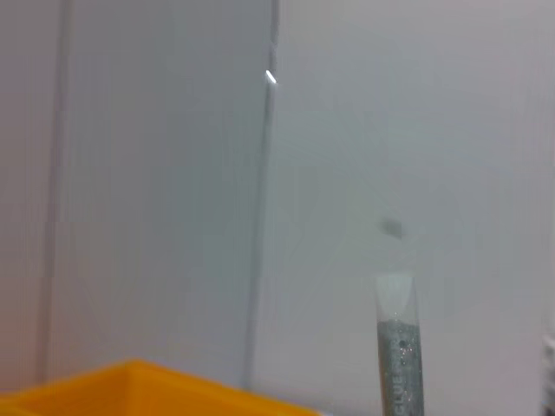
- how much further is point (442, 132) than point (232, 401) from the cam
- 12.0 inches
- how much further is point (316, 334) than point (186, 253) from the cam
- 6.1 inches
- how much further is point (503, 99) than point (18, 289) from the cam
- 11.7 inches
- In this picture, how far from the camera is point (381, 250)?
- 29.9 inches
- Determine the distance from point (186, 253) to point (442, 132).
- 15.4 inches
